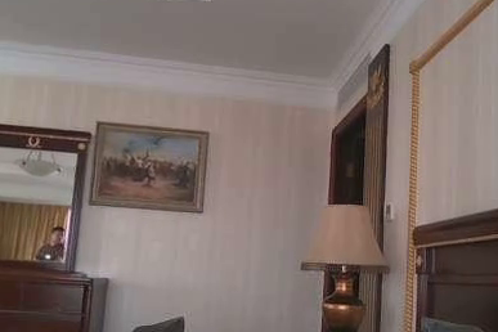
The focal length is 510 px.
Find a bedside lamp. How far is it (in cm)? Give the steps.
Pixel: (344, 250)
Endpoints: (325, 208), (361, 319)
Apparent span = √((361 - 325)² + (319 - 208)²) = 117 px
Physical span ≈ 56.3 cm
Distance from the camera = focal length × physical span / apparent span = 510 × 56.3 / 117 = 245.4 cm
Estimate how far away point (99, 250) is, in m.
3.507
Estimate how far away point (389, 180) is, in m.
2.577
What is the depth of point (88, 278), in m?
3.059
